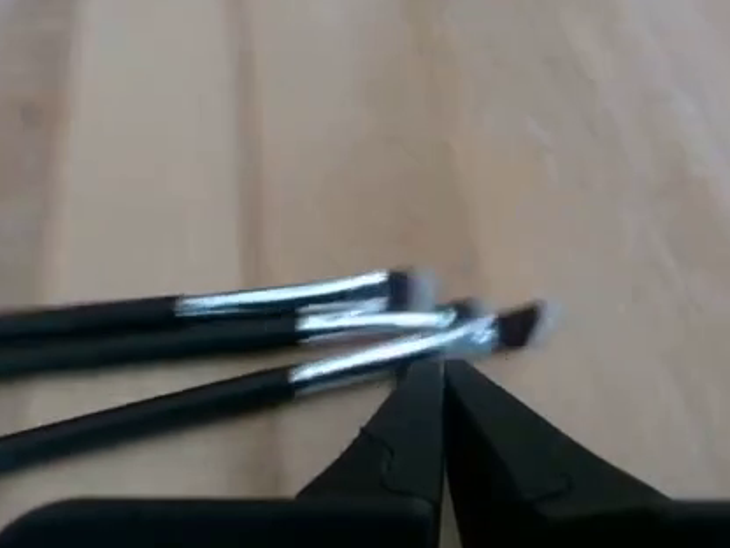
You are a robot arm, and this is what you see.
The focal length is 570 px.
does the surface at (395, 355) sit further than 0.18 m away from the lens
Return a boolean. false
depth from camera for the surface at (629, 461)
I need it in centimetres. 10.4 cm
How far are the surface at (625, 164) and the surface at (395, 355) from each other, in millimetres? 79 mm
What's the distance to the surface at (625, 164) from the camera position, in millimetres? 141 mm
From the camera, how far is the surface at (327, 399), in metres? 0.108 m
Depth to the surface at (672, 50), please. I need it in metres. 0.164 m
